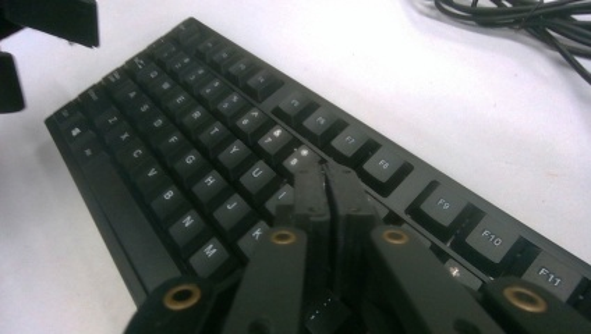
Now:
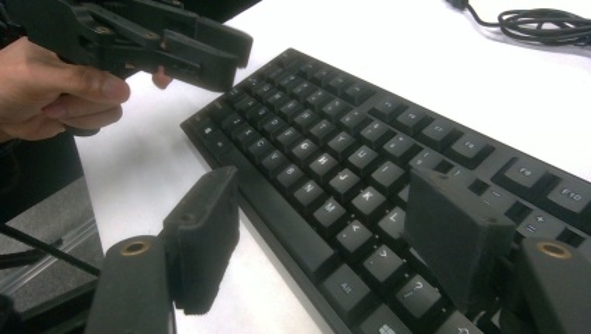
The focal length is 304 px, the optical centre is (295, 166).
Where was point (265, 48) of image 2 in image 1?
[169, 14]
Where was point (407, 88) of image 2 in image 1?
[327, 75]
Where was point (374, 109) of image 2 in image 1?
[278, 108]
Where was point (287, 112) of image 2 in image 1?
[175, 108]
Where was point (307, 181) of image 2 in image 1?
[186, 211]
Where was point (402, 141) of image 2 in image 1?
[305, 156]
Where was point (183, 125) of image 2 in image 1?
[48, 122]
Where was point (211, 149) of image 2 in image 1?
[77, 158]
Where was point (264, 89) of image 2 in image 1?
[151, 75]
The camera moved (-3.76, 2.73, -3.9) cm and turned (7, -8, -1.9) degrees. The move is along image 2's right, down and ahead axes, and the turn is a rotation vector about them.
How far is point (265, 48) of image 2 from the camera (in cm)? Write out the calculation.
Same point in image 1: (169, 14)
Lens distortion: small
With the camera's turn undone = (169, 14) rotated by (-7, 8, 1.9) degrees = (225, 60)
Parallax in x = 225 - 265 = -40 px
Pixels from centre = 225 - 295 = -70 px
Depth = (focal length · move right - pixels from centre · move ahead) / parallax = (304 · (-3.76) - (-70) · (-3.9)) / (-40) = (-1143.04 - 273) / (-40) = -1416.04 / (-40) = 35.4 cm
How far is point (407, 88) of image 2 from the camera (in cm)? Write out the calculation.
Same point in image 1: (327, 75)
Lens distortion: small
With the camera's turn undone = (327, 75) rotated by (-7, 8, 1.9) degrees = (372, 114)
Parallax in x = 372 - 407 = -35 px
Pixels from centre = 372 - 295 = 77 px
Depth = (focal length · move right - pixels from centre · move ahead) / parallax = (304 · (-3.76) - 77 · (-3.9)) / (-35) = (-1143.04 - (-300.3)) / (-35) = -842.74 / (-35) = 24.1 cm
